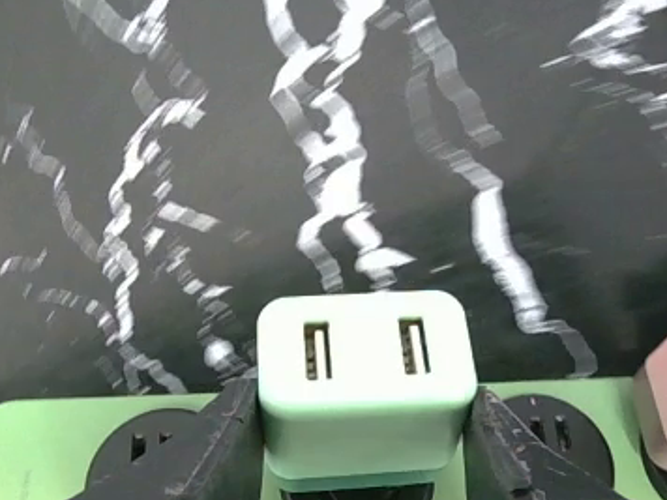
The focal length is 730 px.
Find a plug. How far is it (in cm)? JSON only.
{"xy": [368, 384], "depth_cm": 13.1}
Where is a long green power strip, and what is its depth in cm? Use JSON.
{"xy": [30, 450], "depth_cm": 17.0}
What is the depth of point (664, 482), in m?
0.179
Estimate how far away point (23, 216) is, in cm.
22.6
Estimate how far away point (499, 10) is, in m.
0.246
